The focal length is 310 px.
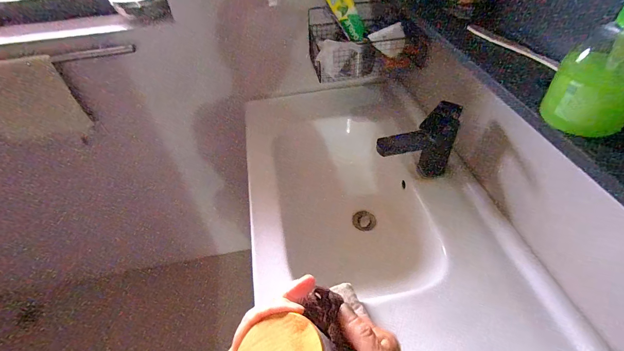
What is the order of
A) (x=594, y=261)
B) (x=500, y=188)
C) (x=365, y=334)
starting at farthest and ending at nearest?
1. (x=500, y=188)
2. (x=594, y=261)
3. (x=365, y=334)

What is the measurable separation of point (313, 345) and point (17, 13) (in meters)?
1.04

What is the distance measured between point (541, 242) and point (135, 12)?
1.01 metres

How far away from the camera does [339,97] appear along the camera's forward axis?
2.971ft

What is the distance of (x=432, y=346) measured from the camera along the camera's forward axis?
0.46 metres

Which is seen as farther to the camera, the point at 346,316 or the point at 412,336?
the point at 412,336

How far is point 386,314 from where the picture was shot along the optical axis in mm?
495

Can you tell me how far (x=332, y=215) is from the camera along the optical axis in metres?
0.86

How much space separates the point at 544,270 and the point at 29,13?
125.4 centimetres

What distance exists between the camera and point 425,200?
0.67 meters

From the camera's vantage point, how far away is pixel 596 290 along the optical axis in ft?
1.47

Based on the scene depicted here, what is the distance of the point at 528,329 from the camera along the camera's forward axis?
0.46 metres

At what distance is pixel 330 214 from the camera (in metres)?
0.86

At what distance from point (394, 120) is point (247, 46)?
47.0 centimetres

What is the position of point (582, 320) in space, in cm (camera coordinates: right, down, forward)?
(38.7, 20.8, 44.1)

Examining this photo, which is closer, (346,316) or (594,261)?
(346,316)

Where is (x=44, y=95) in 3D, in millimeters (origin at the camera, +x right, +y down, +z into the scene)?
(-702, -210, 808)

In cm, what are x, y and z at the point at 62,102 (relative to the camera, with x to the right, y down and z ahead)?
(-68.6, -20.0, 84.8)

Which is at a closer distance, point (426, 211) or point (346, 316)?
point (346, 316)

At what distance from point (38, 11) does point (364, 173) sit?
942 mm

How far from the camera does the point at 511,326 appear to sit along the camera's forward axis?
466 mm

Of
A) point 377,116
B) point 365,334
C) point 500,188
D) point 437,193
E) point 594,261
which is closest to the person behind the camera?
point 365,334

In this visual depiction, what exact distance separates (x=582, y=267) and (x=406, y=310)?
0.27 m
